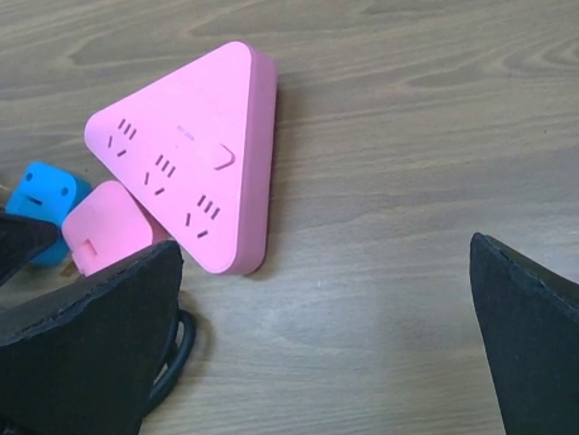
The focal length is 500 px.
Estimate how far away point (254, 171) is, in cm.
28.4
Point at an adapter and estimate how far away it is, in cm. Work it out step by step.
Location: (185, 142)
Edges: (151, 213), (275, 97)
Span in pixels = √((275 - 151)² + (213 - 97)²) = 170 px
Physical span ≈ 10.1 cm
Depth = focal length · physical span / span in pixels = 500 · 10.1 / 170 = 29.7 cm
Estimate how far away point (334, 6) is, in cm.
34.0
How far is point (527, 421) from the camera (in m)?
0.104
